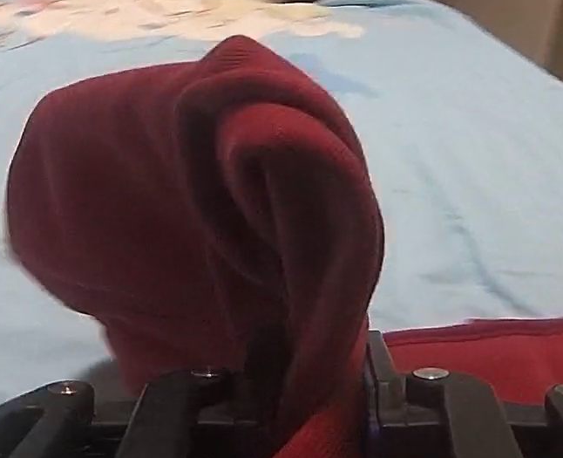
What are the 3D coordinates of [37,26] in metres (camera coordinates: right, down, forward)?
(-0.423, -0.338, 1.028)

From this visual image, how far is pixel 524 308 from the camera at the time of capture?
44.1cm

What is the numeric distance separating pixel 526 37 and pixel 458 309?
218.3 cm

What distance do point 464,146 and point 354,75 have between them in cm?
29.4

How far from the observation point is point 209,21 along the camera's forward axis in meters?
1.27

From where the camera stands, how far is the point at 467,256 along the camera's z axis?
50.5cm

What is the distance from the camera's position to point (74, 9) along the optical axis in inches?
48.46

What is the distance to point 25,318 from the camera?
0.35m

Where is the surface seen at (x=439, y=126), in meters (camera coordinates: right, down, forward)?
(0.195, -0.126, 0.788)

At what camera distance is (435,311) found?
0.42m

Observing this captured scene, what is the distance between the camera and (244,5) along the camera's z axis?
1498 mm

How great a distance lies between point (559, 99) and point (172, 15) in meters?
0.78

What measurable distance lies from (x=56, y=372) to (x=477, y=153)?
54.5 cm

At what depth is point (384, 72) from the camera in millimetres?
1010

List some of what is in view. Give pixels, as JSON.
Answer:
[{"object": "dark red garment", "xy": [218, 199]}]
